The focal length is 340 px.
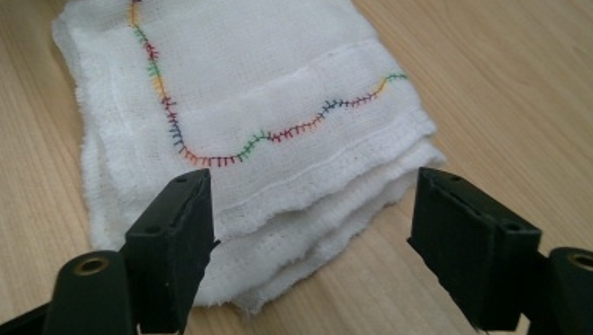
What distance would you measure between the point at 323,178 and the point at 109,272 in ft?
0.287

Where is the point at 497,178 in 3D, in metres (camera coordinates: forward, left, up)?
(0.177, -0.102, -0.006)

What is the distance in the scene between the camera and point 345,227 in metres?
0.145

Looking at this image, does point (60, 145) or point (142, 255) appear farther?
point (60, 145)

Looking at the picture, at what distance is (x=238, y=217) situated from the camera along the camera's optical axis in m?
0.126

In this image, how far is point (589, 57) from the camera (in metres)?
0.234

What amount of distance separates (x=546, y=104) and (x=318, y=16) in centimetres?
15.2

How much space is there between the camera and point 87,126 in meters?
0.132

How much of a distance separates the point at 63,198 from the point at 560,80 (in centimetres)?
28.0

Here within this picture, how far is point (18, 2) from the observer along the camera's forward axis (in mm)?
165

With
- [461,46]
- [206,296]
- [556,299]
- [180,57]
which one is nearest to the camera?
[556,299]

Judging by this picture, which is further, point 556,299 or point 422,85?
point 422,85

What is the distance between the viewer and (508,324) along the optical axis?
7.2cm

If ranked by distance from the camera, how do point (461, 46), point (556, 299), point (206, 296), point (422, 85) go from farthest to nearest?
point (461, 46), point (422, 85), point (206, 296), point (556, 299)

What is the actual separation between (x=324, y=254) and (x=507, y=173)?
4.32 inches

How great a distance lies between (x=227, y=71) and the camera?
0.142 m

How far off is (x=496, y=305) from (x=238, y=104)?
10.7 cm

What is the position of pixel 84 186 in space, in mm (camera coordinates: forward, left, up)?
(128, 81, -7)

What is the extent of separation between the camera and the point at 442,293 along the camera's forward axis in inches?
5.75

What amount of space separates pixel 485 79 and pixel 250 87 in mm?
147

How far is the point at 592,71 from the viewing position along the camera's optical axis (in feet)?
0.749

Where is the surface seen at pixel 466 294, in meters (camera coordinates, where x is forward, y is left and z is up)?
(0.076, -0.037, -0.028)

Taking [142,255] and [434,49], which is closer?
[142,255]
